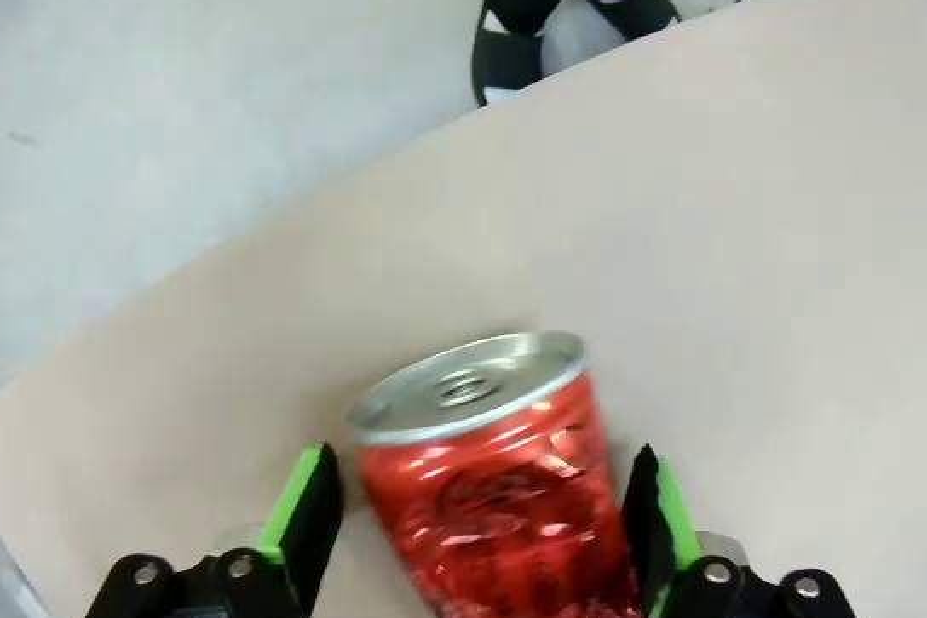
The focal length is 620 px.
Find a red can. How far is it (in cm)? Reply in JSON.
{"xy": [488, 482], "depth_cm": 11.2}
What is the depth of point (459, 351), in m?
0.148
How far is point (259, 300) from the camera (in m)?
0.148
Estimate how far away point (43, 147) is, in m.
0.949
